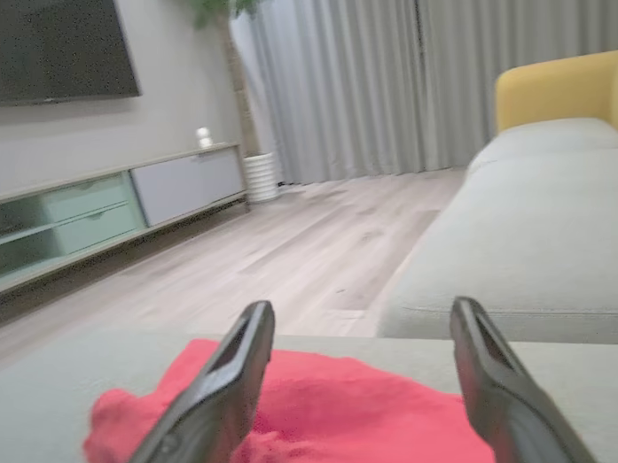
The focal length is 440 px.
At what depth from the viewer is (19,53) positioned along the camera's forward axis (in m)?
2.225

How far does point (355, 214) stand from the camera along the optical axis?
2575 mm

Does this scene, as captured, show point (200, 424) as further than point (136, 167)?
No

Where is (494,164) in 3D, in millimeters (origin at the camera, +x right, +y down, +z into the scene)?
(590, -215, 1365)

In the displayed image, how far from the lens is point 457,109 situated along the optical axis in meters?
3.385

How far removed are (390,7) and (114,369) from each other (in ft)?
11.706

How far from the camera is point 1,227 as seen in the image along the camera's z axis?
6.826 feet

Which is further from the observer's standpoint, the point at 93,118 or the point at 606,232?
the point at 93,118

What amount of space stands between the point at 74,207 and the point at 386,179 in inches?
88.32

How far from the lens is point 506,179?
3.471 ft

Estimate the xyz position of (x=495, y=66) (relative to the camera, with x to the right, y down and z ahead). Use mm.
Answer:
(1363, -1206, 3195)

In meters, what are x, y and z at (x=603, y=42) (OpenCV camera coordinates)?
(1.977, -1.286, 2.850)

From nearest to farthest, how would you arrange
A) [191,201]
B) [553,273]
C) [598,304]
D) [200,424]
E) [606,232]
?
[200,424]
[598,304]
[553,273]
[606,232]
[191,201]

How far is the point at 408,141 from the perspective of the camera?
3.624 meters

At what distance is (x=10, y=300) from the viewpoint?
218.2 cm

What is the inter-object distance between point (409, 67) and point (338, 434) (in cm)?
360.5

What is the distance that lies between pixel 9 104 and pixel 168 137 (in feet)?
3.346

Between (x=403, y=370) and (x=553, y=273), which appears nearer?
(x=403, y=370)

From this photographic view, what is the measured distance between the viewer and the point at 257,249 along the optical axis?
88.18 inches

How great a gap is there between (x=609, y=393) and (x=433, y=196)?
248.9 cm

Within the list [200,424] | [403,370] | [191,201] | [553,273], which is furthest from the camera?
[191,201]

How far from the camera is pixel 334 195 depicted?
3264 millimetres

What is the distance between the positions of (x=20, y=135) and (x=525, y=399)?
8.780ft
